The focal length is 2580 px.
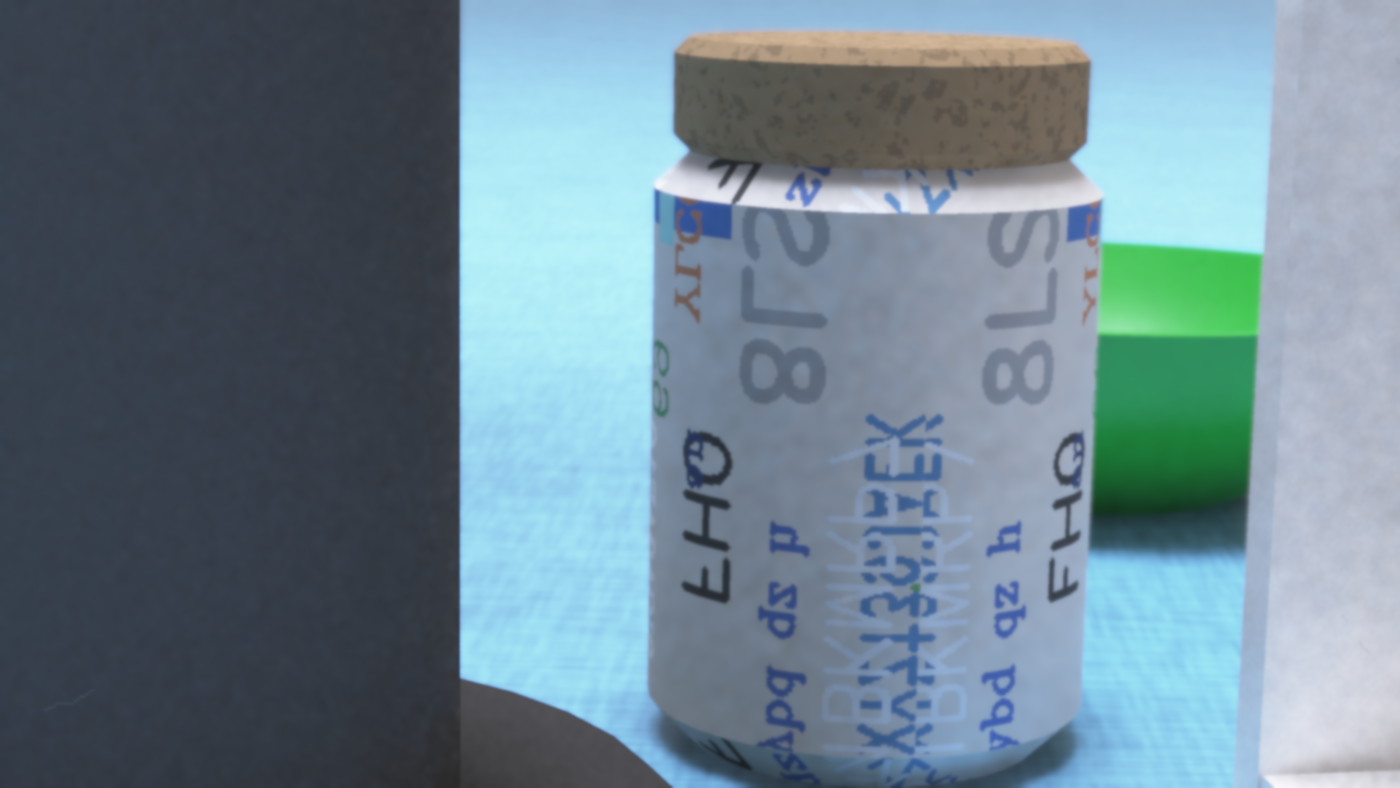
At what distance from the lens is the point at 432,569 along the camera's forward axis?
8.36 inches

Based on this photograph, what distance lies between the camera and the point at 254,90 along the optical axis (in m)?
0.188

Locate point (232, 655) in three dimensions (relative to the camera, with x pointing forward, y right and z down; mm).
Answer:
(194, -35, 20)

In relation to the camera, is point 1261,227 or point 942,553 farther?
point 1261,227

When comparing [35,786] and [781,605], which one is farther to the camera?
[781,605]

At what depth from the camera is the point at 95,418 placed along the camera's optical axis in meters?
0.187

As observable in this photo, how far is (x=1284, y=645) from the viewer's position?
1.047 ft

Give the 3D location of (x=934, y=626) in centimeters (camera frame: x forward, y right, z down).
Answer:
(33.0, 3.0, 3.0)

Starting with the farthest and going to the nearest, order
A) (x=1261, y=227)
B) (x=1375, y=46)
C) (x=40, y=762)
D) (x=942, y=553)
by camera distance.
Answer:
(x=1261, y=227) → (x=942, y=553) → (x=1375, y=46) → (x=40, y=762)

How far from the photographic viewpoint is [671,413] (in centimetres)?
34.2

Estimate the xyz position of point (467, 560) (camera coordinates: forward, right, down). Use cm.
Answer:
(45.6, -4.1, 2.9)

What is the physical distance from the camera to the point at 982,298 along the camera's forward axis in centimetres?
32.4

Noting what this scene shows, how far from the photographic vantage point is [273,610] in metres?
0.196

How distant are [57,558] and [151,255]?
0.023m

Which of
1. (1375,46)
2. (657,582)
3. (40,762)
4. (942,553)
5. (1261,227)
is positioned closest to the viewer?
(40,762)

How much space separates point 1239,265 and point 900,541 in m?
0.267

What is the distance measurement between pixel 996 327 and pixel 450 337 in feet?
0.409

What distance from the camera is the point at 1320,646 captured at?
0.320m

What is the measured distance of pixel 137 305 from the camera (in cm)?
18.6

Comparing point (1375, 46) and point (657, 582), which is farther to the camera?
point (657, 582)

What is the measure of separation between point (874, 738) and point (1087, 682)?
6.7 centimetres

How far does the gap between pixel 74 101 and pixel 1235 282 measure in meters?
0.423

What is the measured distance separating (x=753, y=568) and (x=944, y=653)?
2.7cm
